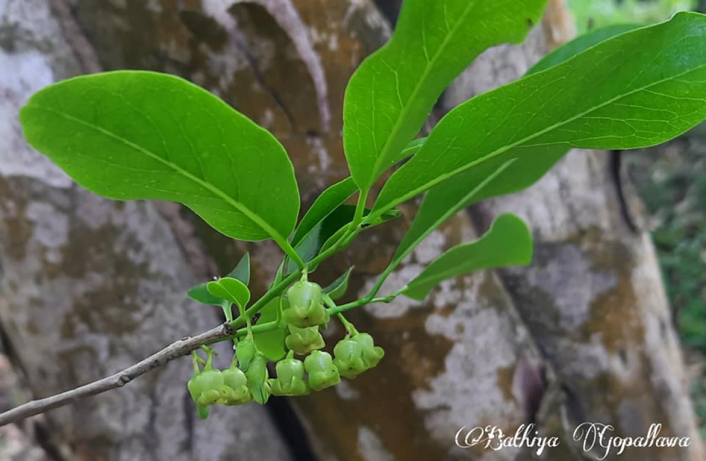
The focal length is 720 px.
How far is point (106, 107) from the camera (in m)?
0.140
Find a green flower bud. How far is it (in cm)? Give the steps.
Pixel: (258, 379)
Opposite edges: (256, 354), (260, 403)
Span in pixels = √((260 − 256)² + (403 − 354)²) = 49 px
Actual span ≈ 1.1 cm
Depth = focal length × actual span ÷ span in pixels = 720 × 1.1 ÷ 49 = 16.2 cm
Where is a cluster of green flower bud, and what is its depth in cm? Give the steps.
Pixel: (289, 367)
Opposite edges: (192, 395), (366, 333)
Span in pixels = √((366 − 192)² + (395 − 333)²) = 185 px
Actual span ≈ 4.2 cm
Depth = focal length × actual span ÷ span in pixels = 720 × 4.2 ÷ 185 = 16.3 cm
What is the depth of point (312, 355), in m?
0.166
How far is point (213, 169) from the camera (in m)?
0.152
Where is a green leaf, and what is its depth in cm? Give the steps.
Pixel: (166, 149)
Opposite edges: (30, 98), (297, 198)
Span in pixels = √((297 − 30)² + (198 − 98)²) = 285 px
Actual span ≈ 5.9 cm
Depth = focal length × actual span ÷ span in pixels = 720 × 5.9 ÷ 285 = 14.9 cm
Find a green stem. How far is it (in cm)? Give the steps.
Pixel: (285, 284)
Opposite edges: (230, 326), (359, 229)
Span in pixels = √((359 − 230)² + (326 − 229)²) = 161 px
Actual span ≈ 3.7 cm
Depth = focal length × actual span ÷ span in pixels = 720 × 3.7 ÷ 161 = 16.5 cm
